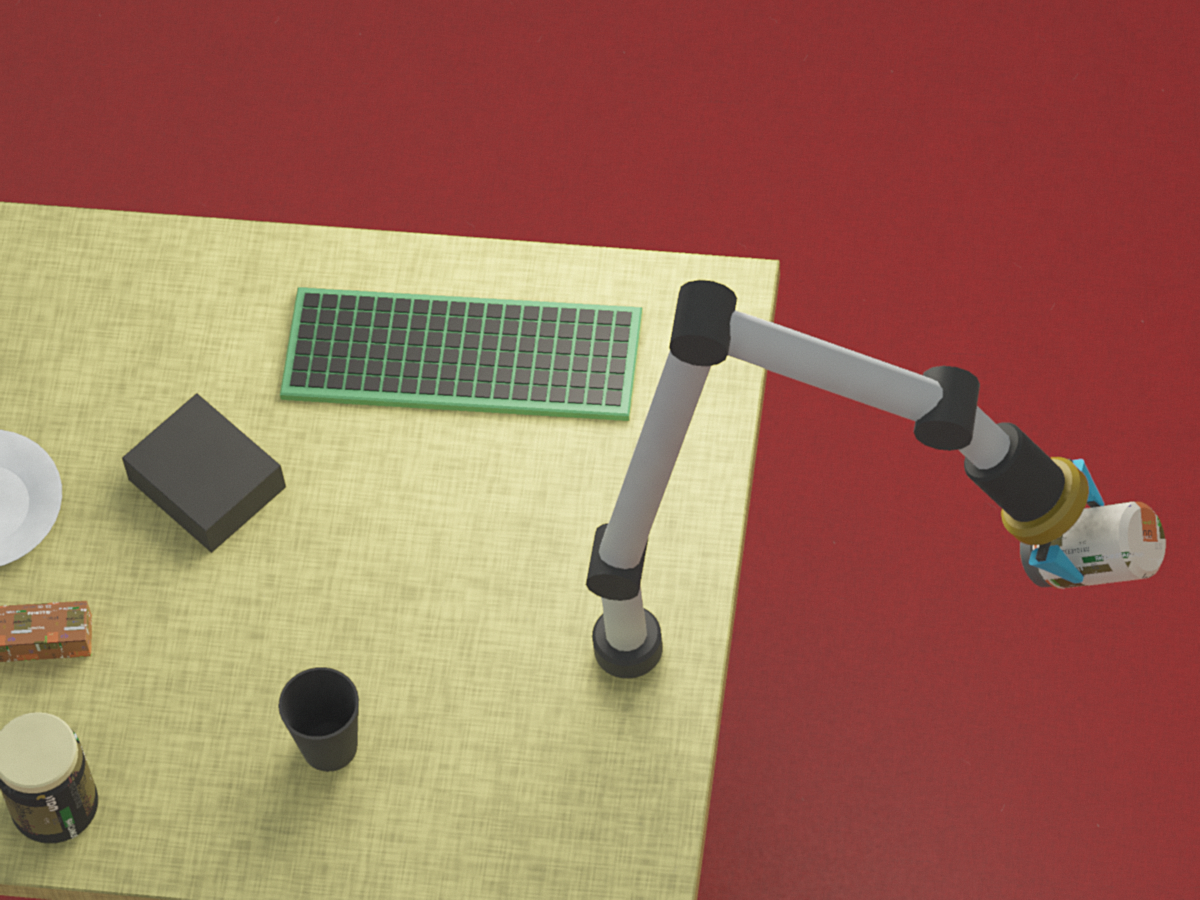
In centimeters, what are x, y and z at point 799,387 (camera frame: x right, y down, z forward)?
(24.1, -7.5, 578.0)

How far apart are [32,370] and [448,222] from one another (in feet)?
3.633

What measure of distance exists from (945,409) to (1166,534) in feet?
4.871

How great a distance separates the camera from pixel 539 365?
15.945ft

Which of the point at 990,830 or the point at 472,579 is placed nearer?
the point at 472,579

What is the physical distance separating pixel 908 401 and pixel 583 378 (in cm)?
70.4

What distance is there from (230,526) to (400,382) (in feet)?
0.767

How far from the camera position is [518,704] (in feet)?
15.377

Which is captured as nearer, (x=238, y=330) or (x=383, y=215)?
(x=238, y=330)

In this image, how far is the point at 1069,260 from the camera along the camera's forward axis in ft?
19.175

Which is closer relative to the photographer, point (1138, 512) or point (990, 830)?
point (1138, 512)

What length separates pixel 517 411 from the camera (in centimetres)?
484.5

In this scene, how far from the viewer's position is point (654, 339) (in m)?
4.887

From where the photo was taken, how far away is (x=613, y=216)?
233.10 inches

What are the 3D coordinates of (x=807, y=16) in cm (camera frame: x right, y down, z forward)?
(26.2, -54.8, 605.2)

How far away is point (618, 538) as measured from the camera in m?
4.476

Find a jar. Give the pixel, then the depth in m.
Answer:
(46, 778), 4.542 m

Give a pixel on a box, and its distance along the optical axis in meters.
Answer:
(204,472), 4.789 meters

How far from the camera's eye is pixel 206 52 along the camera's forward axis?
6086 mm
